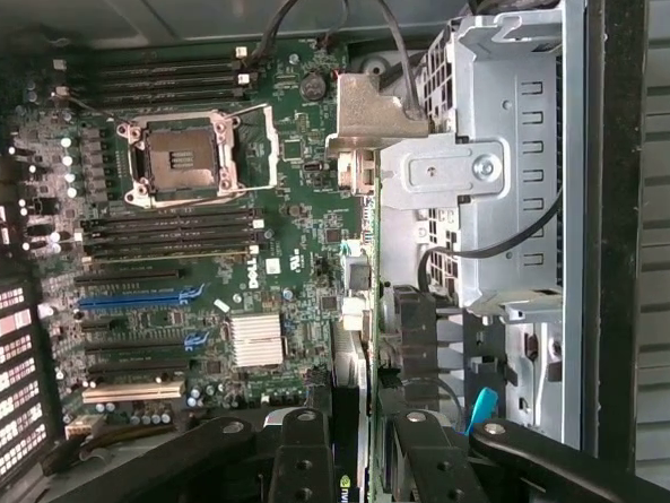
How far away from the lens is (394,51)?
38.4 centimetres

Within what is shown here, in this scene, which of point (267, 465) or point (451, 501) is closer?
point (451, 501)

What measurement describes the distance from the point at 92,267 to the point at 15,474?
17.2cm

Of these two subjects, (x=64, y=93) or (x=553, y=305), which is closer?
(x=553, y=305)

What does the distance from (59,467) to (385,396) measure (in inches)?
13.13

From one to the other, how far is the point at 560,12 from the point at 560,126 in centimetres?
8.4

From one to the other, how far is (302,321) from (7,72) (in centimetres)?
31.8

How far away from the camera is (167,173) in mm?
370

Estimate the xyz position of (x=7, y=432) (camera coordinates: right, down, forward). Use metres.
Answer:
(-0.256, 0.141, 0.337)

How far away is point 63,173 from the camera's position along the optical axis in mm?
368

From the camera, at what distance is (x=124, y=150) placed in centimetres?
36.8

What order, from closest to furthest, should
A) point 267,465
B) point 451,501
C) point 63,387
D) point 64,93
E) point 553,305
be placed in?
point 451,501 < point 267,465 < point 553,305 < point 64,93 < point 63,387

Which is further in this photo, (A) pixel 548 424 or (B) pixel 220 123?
(B) pixel 220 123

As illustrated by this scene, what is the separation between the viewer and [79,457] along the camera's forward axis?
1.155 ft

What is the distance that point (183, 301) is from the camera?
37.2 cm

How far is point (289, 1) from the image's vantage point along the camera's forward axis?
27.8 centimetres

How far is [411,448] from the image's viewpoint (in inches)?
3.63

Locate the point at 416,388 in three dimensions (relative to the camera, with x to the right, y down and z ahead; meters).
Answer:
(0.059, 0.099, 0.323)

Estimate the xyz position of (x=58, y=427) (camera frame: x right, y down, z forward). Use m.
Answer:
(-0.251, 0.160, 0.393)

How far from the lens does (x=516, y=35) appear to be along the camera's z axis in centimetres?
24.9

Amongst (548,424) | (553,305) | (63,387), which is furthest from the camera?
(63,387)

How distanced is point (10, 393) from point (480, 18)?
0.425 m

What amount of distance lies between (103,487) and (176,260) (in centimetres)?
31.9
